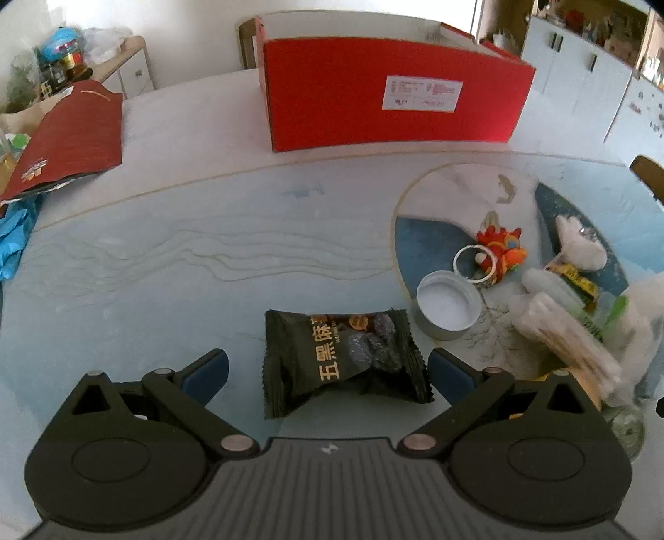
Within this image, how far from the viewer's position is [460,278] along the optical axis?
176mm

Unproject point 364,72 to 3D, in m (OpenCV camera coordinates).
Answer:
(0.030, -0.166, 0.212)

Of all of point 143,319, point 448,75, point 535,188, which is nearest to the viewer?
point 143,319

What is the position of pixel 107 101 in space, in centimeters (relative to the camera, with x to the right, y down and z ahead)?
(-32.3, -25.6, 31.3)

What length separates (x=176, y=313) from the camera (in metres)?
0.17

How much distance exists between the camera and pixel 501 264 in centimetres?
18.8

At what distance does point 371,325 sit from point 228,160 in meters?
0.21

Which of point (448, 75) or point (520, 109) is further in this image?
point (520, 109)

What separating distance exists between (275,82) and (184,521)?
257 millimetres

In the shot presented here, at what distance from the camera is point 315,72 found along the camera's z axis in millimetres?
205

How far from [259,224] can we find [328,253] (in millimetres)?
56

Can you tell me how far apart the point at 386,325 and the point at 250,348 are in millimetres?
74

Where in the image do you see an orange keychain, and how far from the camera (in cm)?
(498, 253), 19.1 cm

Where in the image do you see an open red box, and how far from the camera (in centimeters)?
[390, 91], 23.2 centimeters

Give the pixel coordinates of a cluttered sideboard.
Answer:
(62, 62)

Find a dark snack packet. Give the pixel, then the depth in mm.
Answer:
[340,357], 133 mm

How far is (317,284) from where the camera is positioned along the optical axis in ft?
0.62

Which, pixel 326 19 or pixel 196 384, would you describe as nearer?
pixel 196 384

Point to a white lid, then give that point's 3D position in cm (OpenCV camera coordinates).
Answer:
(446,303), at (6.8, 1.5, 17.0)

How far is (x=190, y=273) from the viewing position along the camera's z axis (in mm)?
190

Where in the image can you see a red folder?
(67, 141)

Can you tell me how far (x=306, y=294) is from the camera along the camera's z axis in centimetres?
18.3

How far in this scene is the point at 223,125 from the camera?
0.30m
